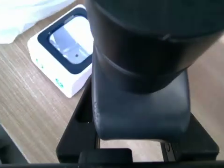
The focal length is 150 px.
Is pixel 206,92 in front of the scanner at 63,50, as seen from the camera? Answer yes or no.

No

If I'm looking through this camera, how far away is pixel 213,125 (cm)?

27.0cm

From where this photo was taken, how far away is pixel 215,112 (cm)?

28.0cm

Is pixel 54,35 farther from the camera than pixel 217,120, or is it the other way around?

Pixel 217,120

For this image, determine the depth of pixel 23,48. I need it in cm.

26.2cm

